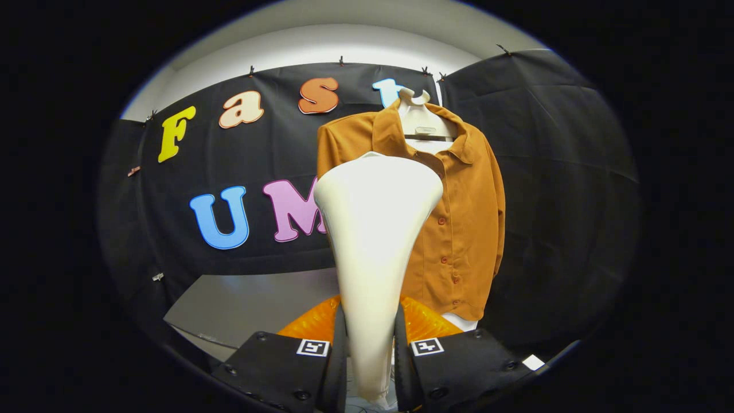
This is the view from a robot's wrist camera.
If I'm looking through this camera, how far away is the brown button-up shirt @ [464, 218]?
Roughly 368 millimetres from the viewpoint.
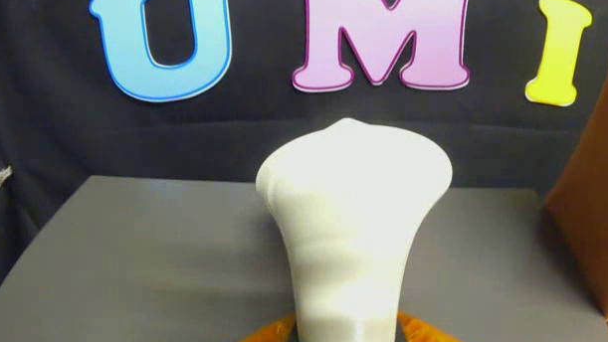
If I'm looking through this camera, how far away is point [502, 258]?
Roughly 211 millimetres from the viewpoint.
